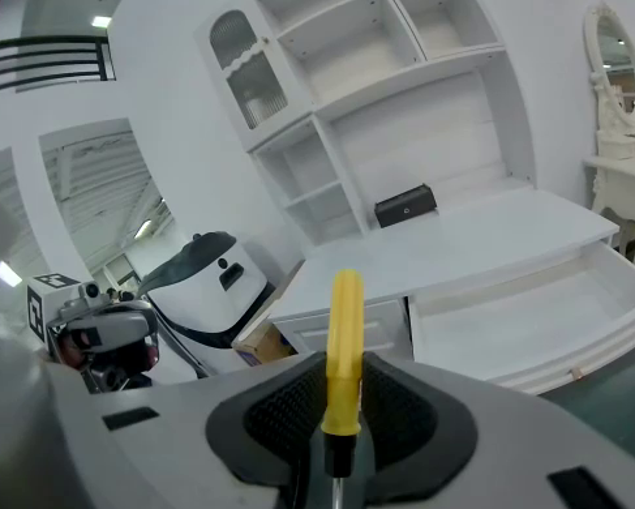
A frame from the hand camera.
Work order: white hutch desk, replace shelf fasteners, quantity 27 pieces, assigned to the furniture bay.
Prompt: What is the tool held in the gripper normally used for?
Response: Turning screws

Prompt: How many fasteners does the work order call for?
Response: 27 pieces

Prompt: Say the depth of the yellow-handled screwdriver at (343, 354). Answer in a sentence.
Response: The depth is 10.2 cm.

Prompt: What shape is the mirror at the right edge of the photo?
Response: The mirror is oval with an ornate frame.

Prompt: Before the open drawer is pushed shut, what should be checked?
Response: That nothing is in the way

